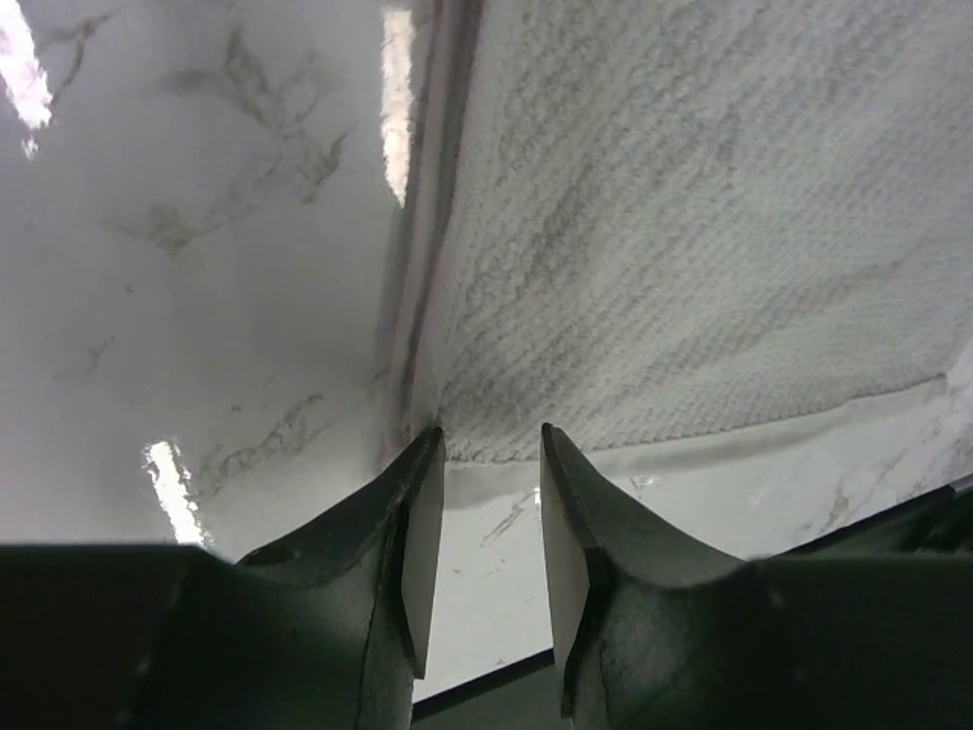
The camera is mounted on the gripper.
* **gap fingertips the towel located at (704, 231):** 8.0 centimeters.
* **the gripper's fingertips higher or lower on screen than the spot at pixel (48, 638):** Higher.
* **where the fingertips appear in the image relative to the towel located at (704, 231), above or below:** Below.
